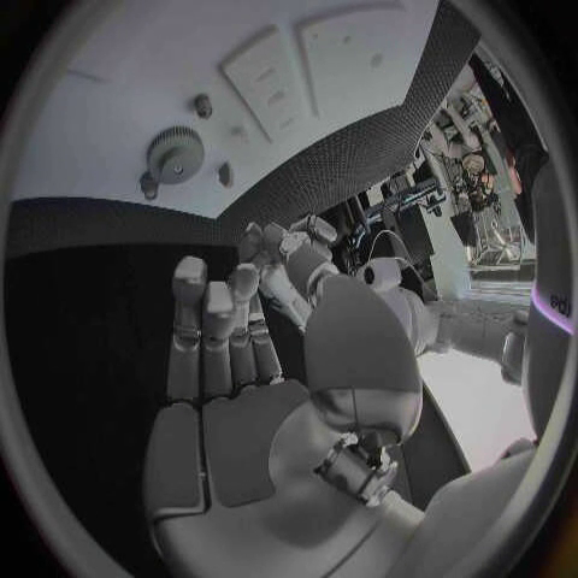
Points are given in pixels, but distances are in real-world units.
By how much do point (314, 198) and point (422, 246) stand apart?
92.4 centimetres

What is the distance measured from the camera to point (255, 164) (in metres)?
0.217

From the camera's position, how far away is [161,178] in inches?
4.95

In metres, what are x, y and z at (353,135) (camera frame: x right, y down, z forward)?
(0.123, -0.218, 0.225)

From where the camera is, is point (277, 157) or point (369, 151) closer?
point (277, 157)

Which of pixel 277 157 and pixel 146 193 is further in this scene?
pixel 277 157

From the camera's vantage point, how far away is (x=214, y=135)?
0.136m

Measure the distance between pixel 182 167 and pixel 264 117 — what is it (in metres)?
0.098

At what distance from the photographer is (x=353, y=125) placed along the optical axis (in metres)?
0.201

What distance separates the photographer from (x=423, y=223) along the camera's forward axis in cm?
84.0

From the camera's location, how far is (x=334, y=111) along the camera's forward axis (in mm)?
162

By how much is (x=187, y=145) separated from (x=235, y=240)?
0.380 metres

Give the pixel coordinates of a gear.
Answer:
(176,152)

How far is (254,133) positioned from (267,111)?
0.105ft

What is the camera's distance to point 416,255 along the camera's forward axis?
34.74 inches

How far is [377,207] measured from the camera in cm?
90.8

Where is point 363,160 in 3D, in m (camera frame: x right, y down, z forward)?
(0.194, -0.252, 0.326)

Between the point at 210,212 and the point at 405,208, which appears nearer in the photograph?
the point at 210,212
